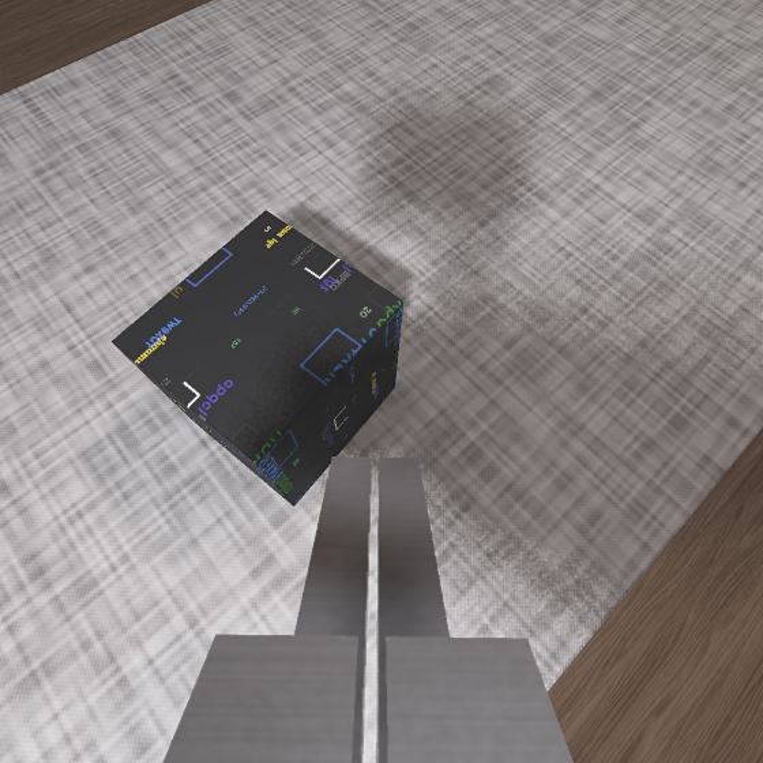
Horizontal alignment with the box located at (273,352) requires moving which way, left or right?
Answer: left
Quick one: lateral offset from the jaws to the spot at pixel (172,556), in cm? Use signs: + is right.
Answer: -11.2
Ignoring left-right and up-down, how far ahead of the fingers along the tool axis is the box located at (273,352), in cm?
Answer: 7.8
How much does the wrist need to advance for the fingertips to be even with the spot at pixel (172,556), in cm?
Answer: 10.4
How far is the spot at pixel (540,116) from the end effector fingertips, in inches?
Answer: 15.9
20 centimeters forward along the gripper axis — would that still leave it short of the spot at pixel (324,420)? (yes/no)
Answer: no
